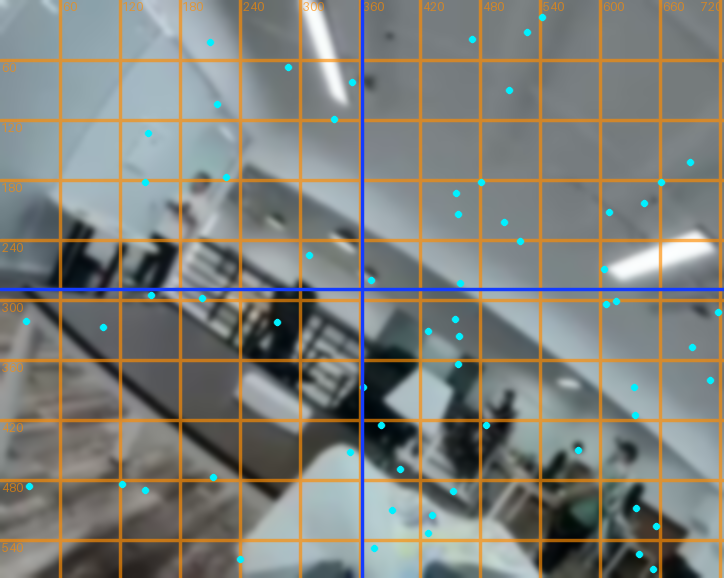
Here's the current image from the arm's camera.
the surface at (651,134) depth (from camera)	8.7 feet.
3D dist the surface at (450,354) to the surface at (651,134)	14.2 feet.
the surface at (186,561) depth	3.6 feet.
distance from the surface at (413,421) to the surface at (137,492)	4.0 feet.
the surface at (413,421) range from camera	3.7 feet.
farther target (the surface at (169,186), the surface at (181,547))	The surface at (169,186).
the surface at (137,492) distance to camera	4.3 feet.
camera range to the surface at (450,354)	20.0 feet.
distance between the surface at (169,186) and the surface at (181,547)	12.4 feet.
